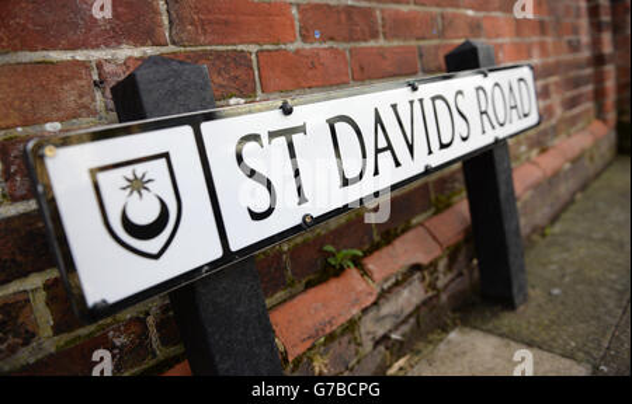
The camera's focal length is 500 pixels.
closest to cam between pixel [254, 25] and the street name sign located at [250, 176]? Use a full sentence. Pixel [254, 25] and the street name sign located at [250, 176] differ in depth, and the closer of them is the street name sign located at [250, 176].
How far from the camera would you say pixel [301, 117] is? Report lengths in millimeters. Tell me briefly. Pixel [301, 117] appears at a camera distance of 753 mm.
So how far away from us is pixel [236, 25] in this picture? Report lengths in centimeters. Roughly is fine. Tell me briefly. Pixel [236, 25] sits 95 cm from the camera.
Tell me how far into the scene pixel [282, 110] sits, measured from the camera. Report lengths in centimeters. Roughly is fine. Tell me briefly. Looking through the camera, pixel [282, 110] is about 73 cm away.
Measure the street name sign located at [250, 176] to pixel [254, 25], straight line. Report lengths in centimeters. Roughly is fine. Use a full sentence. The estimated distance from pixel [254, 25] to the street name sign located at [250, 176] is 43 cm.
